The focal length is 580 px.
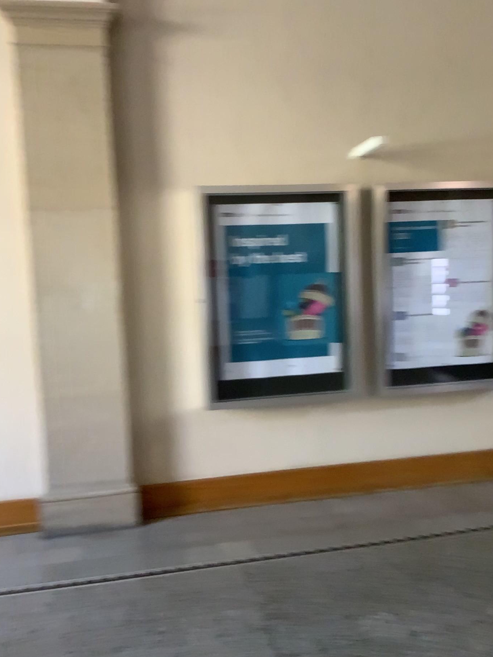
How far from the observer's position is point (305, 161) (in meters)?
4.02

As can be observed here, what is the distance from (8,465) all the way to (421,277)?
123 inches

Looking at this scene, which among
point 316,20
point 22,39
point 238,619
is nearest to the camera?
point 238,619

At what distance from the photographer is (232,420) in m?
4.07

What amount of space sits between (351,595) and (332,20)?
3615 mm

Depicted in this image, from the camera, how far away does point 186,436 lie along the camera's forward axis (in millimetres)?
4006

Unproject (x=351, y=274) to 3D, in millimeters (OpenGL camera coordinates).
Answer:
(751, 387, -4133)

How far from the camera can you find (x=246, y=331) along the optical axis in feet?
13.0

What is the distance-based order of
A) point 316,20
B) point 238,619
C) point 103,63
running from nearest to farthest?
point 238,619 < point 103,63 < point 316,20

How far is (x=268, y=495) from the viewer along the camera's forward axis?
161 inches

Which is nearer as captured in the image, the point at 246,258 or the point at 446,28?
the point at 246,258

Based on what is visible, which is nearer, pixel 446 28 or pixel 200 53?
pixel 200 53

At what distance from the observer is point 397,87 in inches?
162

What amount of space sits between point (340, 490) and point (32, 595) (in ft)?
7.16

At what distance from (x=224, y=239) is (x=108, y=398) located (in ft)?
4.26

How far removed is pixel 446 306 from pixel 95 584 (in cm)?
296

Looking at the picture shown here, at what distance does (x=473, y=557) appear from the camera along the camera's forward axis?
3.21m

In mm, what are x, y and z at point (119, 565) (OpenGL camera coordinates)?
(-711, -1328, -3249)

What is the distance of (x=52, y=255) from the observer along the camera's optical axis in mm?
3584

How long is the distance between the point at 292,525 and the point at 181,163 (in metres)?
2.47

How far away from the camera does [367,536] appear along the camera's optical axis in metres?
3.51

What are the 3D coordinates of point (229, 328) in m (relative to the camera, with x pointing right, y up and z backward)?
(-0.11, 0.00, -3.92)

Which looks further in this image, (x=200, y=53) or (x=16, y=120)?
(x=200, y=53)
